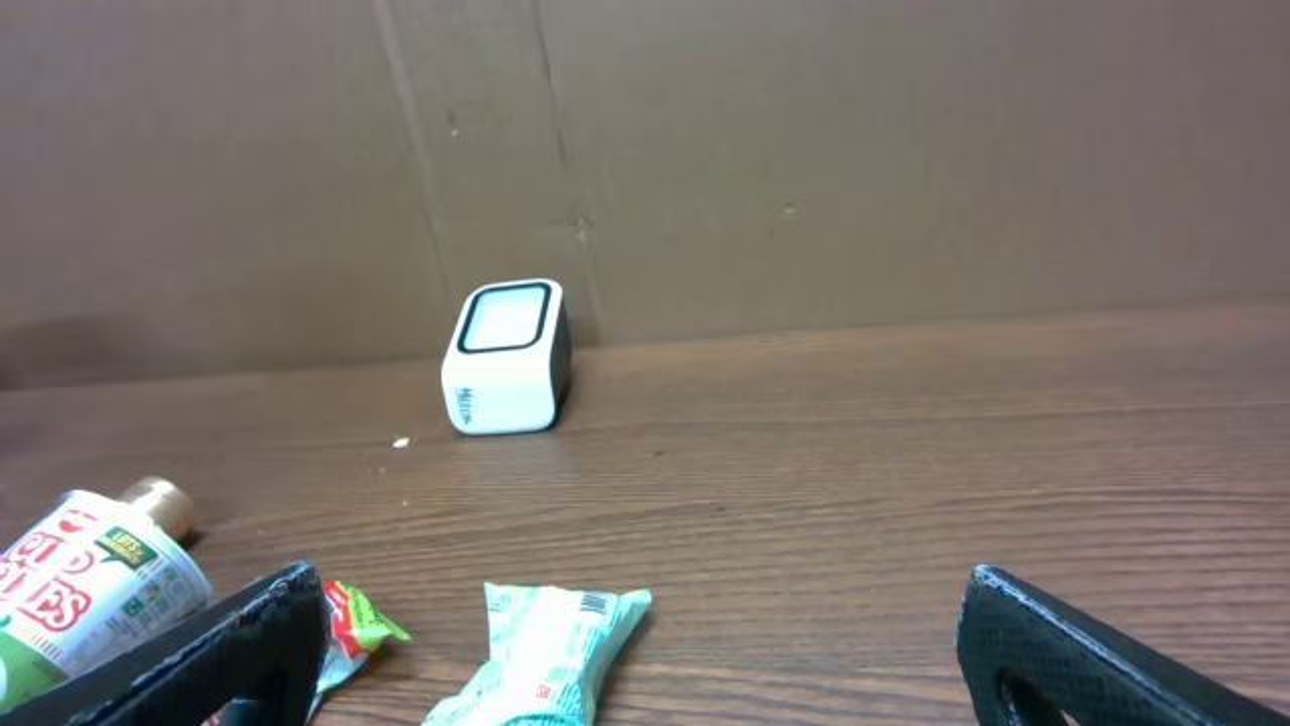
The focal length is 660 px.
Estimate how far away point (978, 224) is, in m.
0.556
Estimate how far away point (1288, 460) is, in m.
0.369
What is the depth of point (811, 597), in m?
0.332
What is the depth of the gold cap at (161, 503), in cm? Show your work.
Real size ≈ 4.6 cm
Edges: (135, 483), (193, 527)
Size in pixels = √((193 - 135)² + (527 - 483)²) = 73 px
Depth = focal length · real size / size in pixels = 660 · 4.6 / 73 = 41.6 cm
